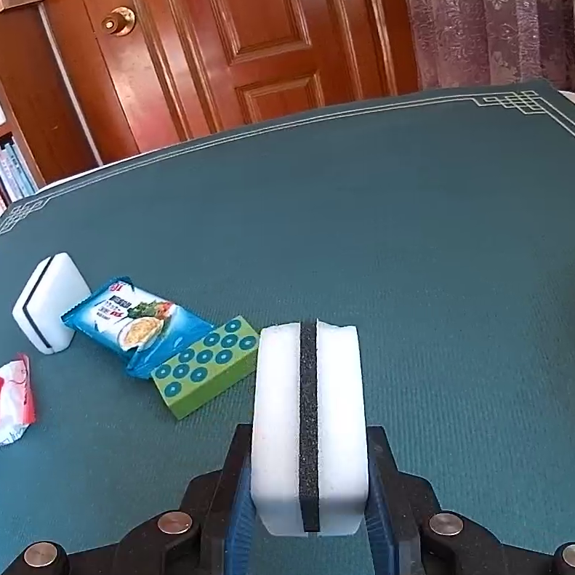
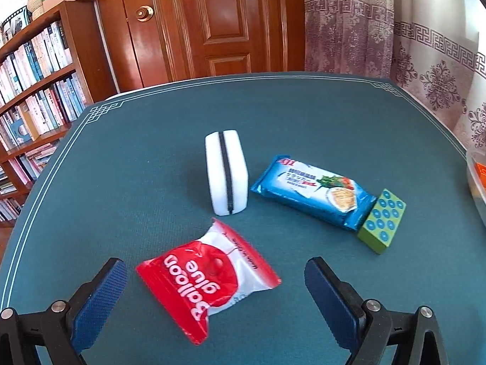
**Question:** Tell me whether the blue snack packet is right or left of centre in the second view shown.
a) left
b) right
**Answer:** b) right

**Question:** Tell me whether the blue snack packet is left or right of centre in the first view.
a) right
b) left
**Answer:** b) left

